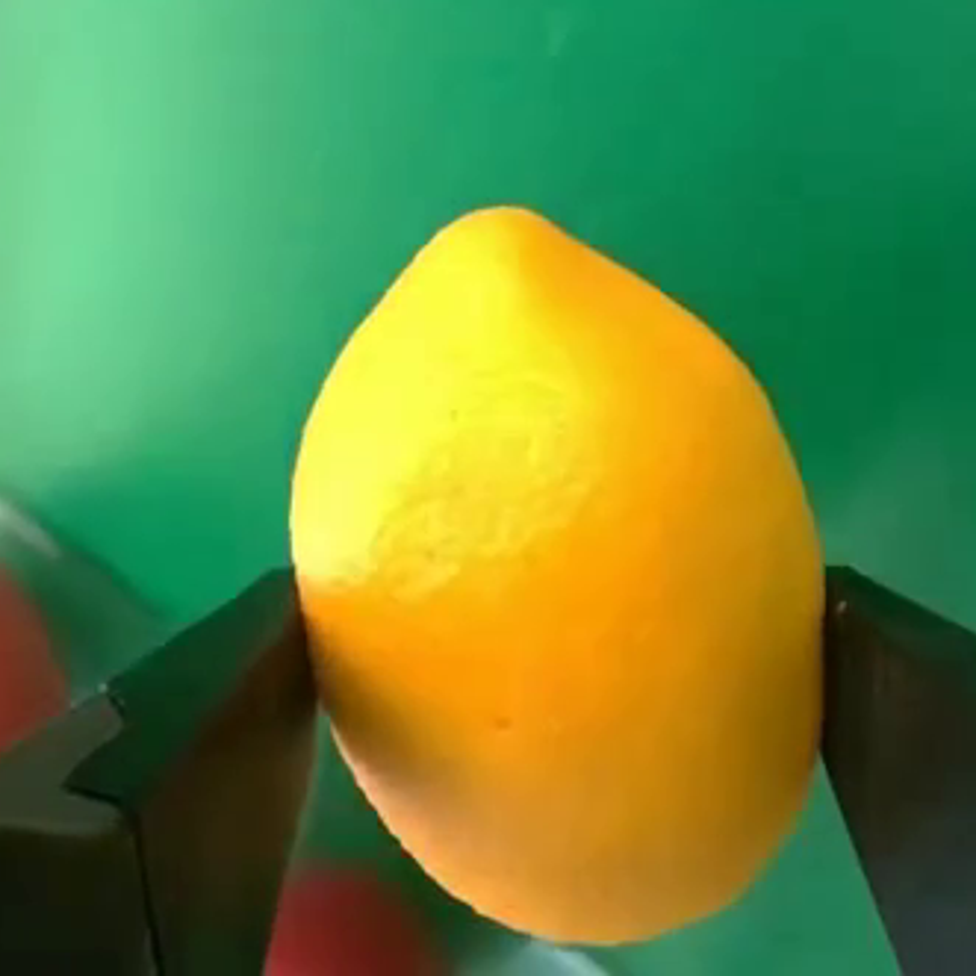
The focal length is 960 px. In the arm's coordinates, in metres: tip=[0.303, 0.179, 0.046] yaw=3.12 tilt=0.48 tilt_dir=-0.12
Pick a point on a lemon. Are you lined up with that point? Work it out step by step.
Lemon: at (558, 570)
Going straight down, the gripper lands at: (566, 620)
Gap right in the picture ~ 0.009 m
Gap up in the picture ~ 0.017 m
Picture right, in the arm's axes = (cos(yaw), sin(yaw)) = (cos(3.12), sin(3.12)) = (-1.000, 0.022)
Picture up, in the arm's axes = (-sin(yaw), cos(yaw)) = (-0.022, -1.000)
Move = gap right * picture right + gap up * picture up = 0.009 * (-1.000, 0.022) + 0.017 * (-0.022, -1.000) = (-0.009, -0.017) m
New position = tip + move = (0.303, 0.179) + (-0.009, -0.017) = (0.294, 0.162) m
Length of the move = sqrt((-0.009)**2 + (-0.017)**2) = 0.019 m
Lined up (within 0.02 m)? 0.019 < 0.02, so yes
